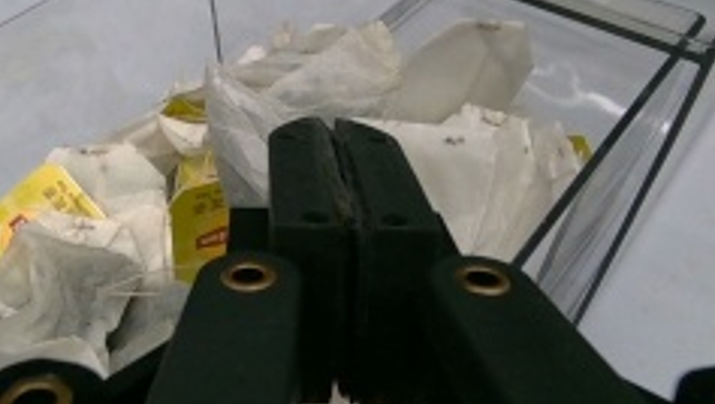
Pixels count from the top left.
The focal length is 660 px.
How distant is the point at (x=327, y=269) from the point at (x=122, y=122)? A rough figure will do. Reply in plain English. The actual distance between the point at (x=122, y=122) and the point at (x=327, y=269) is close to 17 cm.
Judge whether the point at (x=674, y=179) lies more than 10 cm away from the camera. Yes.
Looking at this photo, would you say the point at (x=122, y=122) is nearer to the camera than the point at (x=85, y=287)? No.
Distance of the point at (x=411, y=318) from the lens? A rough figure will do. Reply in plain English. The point at (x=411, y=318) has a depth from the camera of 8 cm.
Compare the depth of the point at (x=701, y=28) and the point at (x=454, y=70); which is closer to the camera? Reply in plain English. Between the point at (x=454, y=70) and the point at (x=701, y=28), the nearer to the camera turns out to be the point at (x=701, y=28).
Measure how far the point at (x=701, y=28) and the point at (x=454, y=70) are from each other. A rough figure will do. Reply in plain English. As the crow flies, the point at (x=701, y=28) to the point at (x=454, y=70) is 6 cm.
